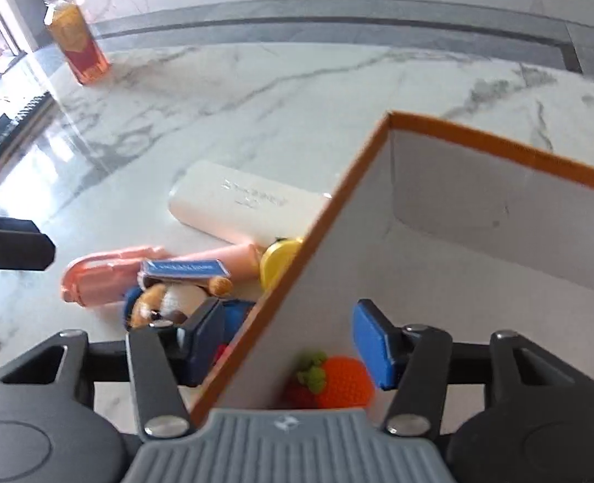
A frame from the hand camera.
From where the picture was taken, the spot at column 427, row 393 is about 0.07m away.
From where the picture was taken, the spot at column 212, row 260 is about 0.30m away.
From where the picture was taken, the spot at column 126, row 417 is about 0.27m away.
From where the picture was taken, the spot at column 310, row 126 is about 0.42m away.
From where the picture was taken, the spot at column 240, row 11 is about 1.60m away.
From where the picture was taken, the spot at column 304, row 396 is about 0.24m away.
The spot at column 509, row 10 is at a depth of 1.25m.
